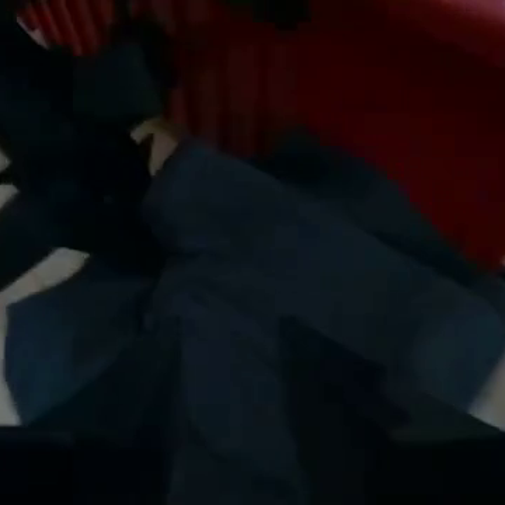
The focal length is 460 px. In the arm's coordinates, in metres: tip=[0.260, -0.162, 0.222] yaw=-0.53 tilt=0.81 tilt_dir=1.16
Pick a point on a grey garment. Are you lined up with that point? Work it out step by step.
Grey garment: pixel (274, 261)
Spot straight below the gripper: (241, 421)
Error right in the image ≈ 0.023 m
Error up in the image ≈ 0.075 m
Image right, in the arm's axes = (cos(yaw), sin(yaw)) = (cos(-0.53), sin(-0.53)) = (0.863, -0.506)
Image up, in the arm's axes = (-sin(yaw), cos(yaw)) = (0.506, 0.863)
Move = error right × image right + error up × image up = 0.023 × (0.863, -0.506) + 0.075 × (0.506, 0.863) = (0.058, 0.053) m
New position = tip + move = (0.260, -0.162) + (0.058, 0.053) = (0.318, -0.109) m
Length of the move = √(0.058² + 0.053²) = 0.079 m
Lined up (within 0.02 m)? 0.079 ≥ 0.02, so no
